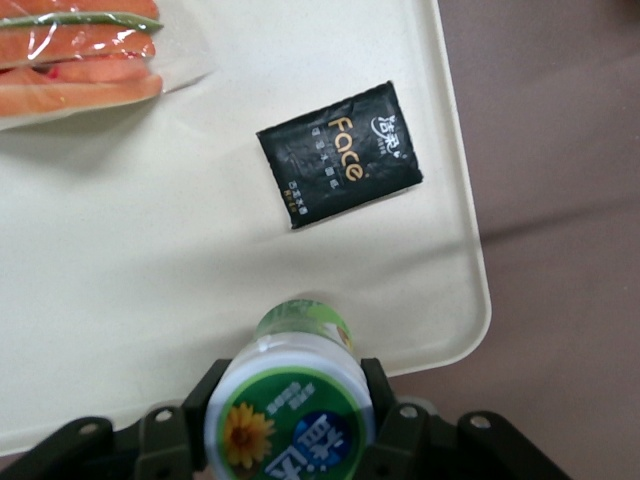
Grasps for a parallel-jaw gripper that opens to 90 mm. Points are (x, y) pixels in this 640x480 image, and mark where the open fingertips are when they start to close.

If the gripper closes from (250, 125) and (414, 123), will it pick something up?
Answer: Yes

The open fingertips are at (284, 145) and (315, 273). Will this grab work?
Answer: No

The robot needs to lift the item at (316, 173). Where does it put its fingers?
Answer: [[316, 91], [362, 221]]

